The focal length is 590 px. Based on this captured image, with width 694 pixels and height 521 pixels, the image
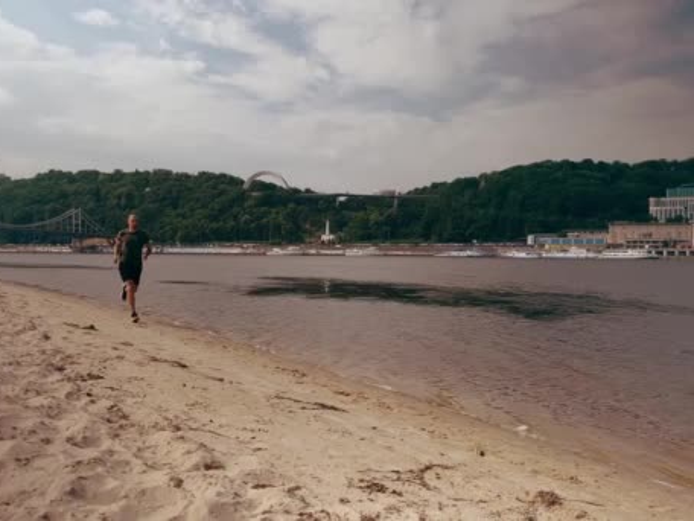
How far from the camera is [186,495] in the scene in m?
3.54

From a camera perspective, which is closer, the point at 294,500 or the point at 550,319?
the point at 294,500

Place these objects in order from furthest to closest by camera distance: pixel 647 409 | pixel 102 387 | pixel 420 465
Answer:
1. pixel 647 409
2. pixel 102 387
3. pixel 420 465

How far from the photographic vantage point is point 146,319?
52.6ft

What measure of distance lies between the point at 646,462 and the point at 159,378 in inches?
217

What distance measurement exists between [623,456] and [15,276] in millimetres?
43675

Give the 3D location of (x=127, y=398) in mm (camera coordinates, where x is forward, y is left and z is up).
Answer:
(5686, 2158, -1353)

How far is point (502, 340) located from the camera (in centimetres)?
1529

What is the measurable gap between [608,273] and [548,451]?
7095 cm

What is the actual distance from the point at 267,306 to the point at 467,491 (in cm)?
1881

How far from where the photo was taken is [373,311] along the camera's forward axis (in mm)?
22225

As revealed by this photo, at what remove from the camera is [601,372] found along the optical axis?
11.6m

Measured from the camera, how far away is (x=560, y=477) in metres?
5.25

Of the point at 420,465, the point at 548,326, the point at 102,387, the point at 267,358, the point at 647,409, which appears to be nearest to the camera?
the point at 420,465

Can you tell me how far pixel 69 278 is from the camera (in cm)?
4141

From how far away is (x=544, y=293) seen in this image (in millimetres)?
35039

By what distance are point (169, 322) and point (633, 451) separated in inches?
500

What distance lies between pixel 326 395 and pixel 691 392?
6564 millimetres

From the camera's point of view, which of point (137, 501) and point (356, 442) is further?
point (356, 442)

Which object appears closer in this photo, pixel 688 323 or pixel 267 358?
pixel 267 358

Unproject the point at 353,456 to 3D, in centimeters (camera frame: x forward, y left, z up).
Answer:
(484, -5, -162)

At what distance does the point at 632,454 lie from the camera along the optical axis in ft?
21.8

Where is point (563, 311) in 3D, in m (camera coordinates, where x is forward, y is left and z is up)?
(23.74, -8.68, -2.05)
